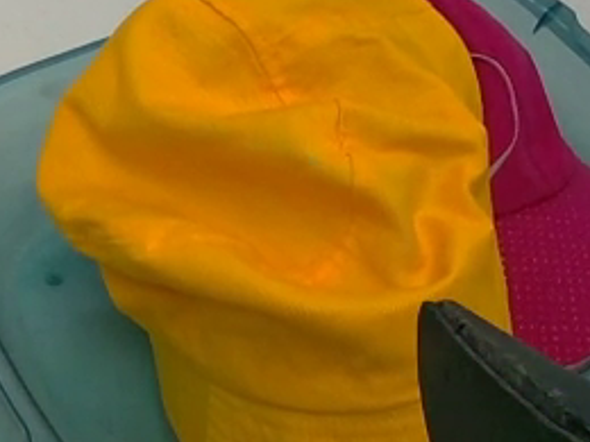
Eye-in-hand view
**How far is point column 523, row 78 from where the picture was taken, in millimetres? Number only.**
411

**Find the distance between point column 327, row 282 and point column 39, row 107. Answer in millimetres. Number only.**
179

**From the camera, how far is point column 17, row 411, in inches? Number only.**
11.9

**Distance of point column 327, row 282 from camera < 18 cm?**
No.

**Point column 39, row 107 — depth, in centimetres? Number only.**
39.5

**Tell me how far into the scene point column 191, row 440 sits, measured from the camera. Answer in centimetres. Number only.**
35.1

